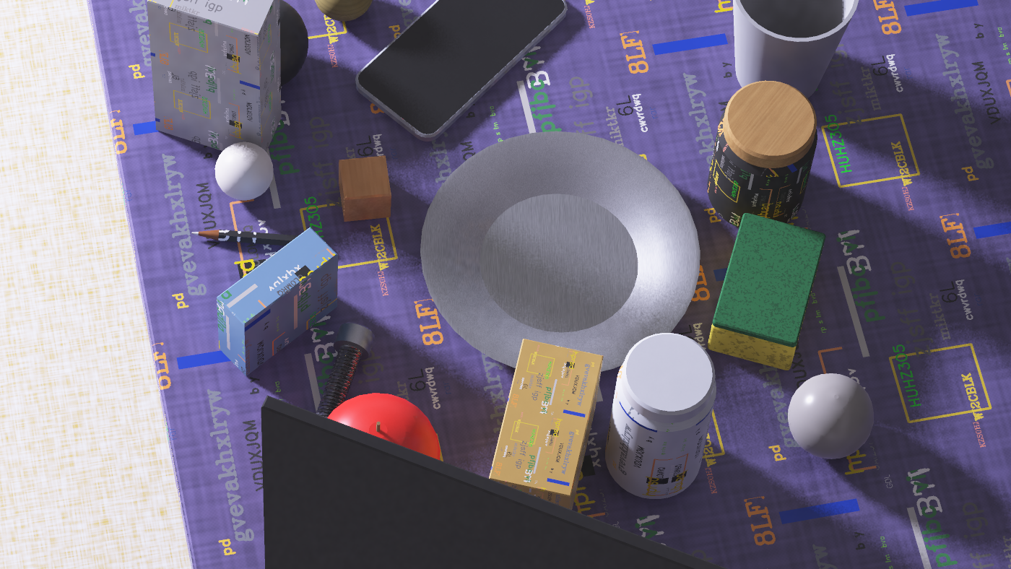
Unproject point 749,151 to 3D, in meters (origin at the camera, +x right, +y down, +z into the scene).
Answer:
(0.162, -0.089, 2.376)

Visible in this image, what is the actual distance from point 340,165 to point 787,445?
358 millimetres

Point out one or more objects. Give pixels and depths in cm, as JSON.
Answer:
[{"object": "ball", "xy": [244, 171], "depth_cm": 242.1}]

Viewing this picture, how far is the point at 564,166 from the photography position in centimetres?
246.5

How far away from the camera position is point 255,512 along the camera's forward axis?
2341mm

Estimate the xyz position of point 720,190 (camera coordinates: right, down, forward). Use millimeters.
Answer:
(146, -64, 2435)

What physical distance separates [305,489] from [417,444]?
374 millimetres

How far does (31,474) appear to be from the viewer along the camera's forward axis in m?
3.131

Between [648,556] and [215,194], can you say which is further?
[215,194]

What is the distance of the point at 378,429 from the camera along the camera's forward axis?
2286 mm

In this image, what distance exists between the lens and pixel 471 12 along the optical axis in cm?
252.6

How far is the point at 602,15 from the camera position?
2.540 meters

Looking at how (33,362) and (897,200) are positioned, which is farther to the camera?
(33,362)

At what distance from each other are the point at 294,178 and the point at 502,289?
16.7cm

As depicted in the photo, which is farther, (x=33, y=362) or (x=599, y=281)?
(x=33, y=362)

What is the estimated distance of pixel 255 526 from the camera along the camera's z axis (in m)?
2.336

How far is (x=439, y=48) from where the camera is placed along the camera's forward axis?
2.510 m

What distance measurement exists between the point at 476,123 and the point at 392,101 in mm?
60
